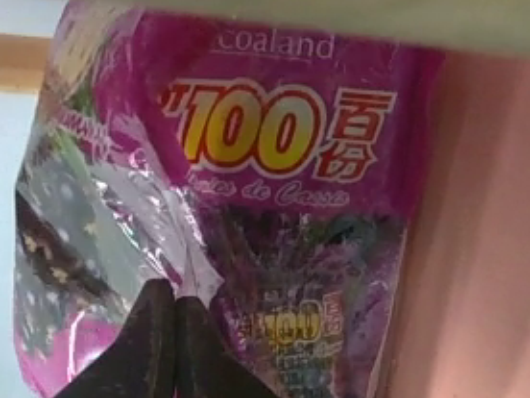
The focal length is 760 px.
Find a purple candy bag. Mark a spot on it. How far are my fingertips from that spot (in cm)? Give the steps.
Where the fingertips would meet: pixel (175, 312), depth ≈ 14.9 cm
Purple candy bag: pixel (239, 162), depth ≈ 15.7 cm
Forward = object depth - fingertip depth = 15.7 - 14.9 = 0.8 cm
Right of the fingertips ≈ 1.3 cm
Down from the fingertips ≈ -3.0 cm
Distance = sqrt(forward^2 + right^2 + down^2) = sqrt(0.8^2 + 1.3^2 + (-3.0)^2) = 3.4 cm
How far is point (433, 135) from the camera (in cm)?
16.7
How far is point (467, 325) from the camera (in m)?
0.16
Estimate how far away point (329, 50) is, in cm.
15.5
